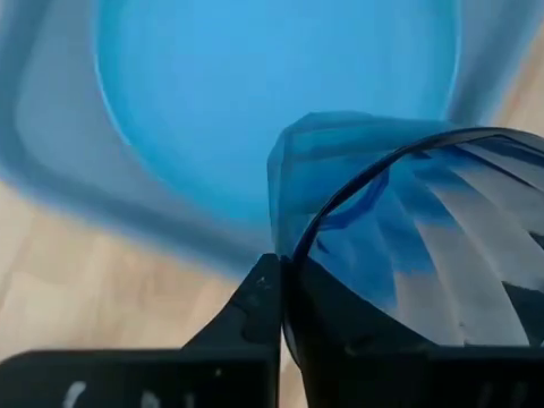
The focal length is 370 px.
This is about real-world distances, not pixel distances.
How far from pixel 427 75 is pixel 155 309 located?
0.276m

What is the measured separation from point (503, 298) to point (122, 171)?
0.791 ft

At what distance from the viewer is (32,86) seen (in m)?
0.253

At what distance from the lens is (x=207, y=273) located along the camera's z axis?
0.283 m

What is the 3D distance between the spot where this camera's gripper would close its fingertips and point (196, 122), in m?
0.187

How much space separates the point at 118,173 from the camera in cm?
26.6

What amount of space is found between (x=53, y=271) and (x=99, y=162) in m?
0.089

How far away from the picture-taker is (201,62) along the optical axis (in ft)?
0.880

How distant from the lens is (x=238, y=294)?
7.6 cm

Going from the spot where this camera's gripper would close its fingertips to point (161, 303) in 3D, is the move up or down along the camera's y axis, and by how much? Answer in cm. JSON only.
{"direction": "down", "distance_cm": 5.7}

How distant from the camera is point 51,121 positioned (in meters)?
0.257

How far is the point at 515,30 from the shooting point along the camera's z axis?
11.95 inches

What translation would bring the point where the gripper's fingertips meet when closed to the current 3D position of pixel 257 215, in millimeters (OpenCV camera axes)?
(-15, -11, 163)

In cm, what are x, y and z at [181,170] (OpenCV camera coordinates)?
(-6.5, -2.4, 25.9)

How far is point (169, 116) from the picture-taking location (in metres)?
0.263

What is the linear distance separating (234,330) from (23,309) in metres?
0.276

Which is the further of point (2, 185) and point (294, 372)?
point (294, 372)

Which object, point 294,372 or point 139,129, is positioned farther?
point 294,372

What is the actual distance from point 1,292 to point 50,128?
127mm

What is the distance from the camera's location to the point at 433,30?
28.2 cm

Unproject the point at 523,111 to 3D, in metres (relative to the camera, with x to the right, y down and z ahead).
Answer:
(0.211, -0.078, 0.319)

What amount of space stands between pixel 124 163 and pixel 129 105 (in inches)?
1.67

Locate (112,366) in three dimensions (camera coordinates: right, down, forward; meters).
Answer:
(-0.015, 0.016, 0.034)

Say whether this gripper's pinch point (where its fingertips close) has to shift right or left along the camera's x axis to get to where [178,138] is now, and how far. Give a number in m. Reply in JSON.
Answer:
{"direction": "left", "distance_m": 0.072}
